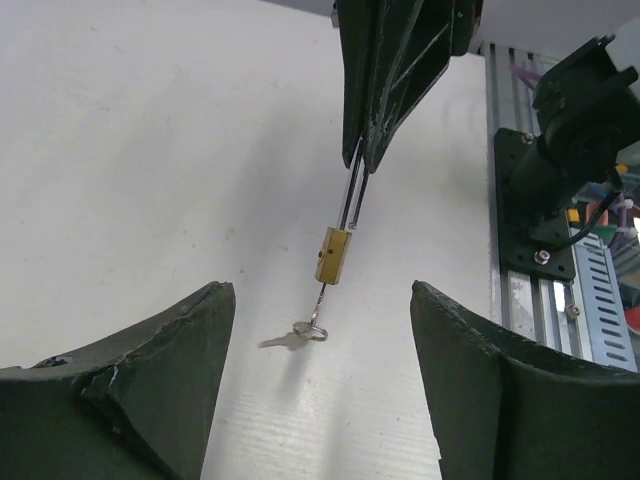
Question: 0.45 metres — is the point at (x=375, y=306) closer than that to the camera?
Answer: Yes.

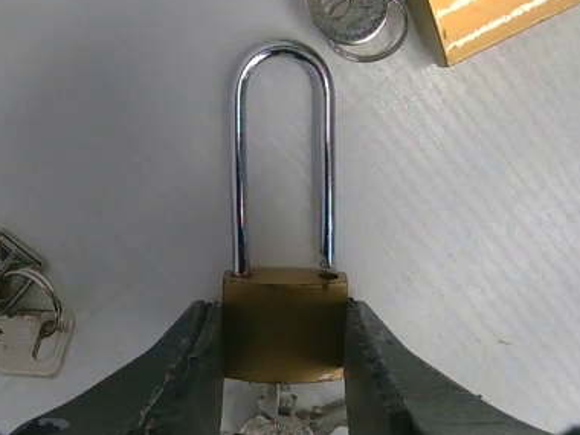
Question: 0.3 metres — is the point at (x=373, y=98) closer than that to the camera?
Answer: Yes.

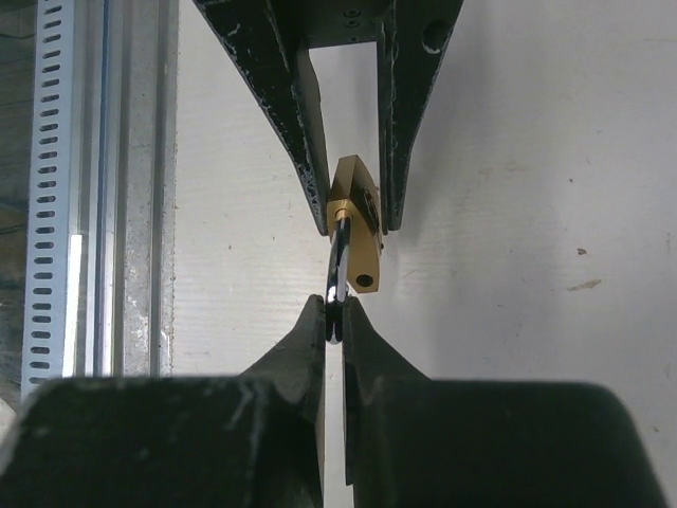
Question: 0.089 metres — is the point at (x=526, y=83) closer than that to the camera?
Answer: No.

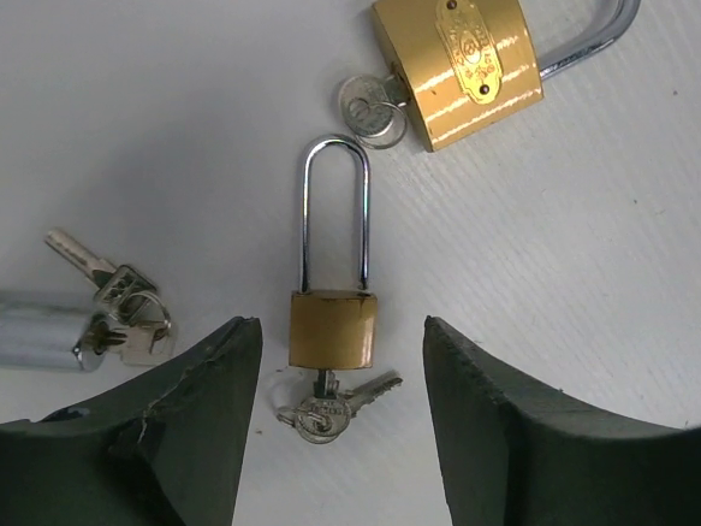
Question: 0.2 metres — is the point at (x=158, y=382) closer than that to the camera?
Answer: Yes.

